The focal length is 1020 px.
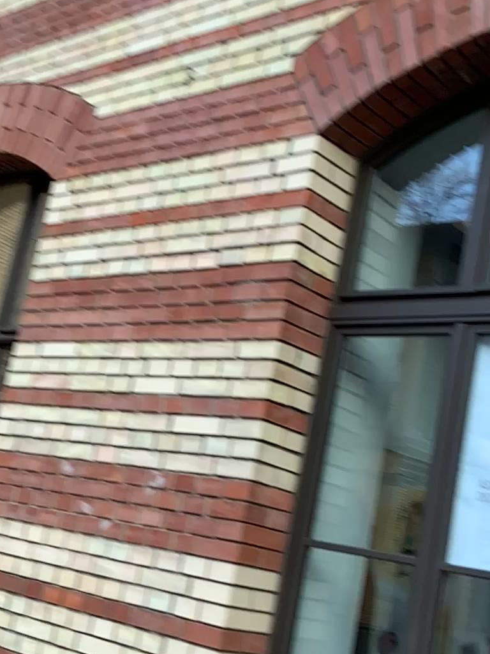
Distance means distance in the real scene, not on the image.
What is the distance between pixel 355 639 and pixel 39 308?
1934 mm

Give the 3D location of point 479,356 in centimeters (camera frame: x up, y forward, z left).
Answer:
(-10, 329, -76)

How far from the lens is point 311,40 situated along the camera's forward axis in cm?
377

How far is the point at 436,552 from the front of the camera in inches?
123

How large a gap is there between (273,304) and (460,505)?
95 centimetres

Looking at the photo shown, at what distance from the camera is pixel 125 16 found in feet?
15.0

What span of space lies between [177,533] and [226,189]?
1.28m

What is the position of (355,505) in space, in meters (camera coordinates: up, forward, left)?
(-0.75, 4.24, -0.46)

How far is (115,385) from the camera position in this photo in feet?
12.7

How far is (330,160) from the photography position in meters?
3.75

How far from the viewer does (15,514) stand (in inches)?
159

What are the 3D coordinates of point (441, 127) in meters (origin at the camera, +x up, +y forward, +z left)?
(0.75, 3.86, -0.74)

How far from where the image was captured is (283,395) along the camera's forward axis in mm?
3548

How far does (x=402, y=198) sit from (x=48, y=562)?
230 centimetres

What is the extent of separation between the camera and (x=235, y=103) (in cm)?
394

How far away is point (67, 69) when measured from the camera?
15.5 ft
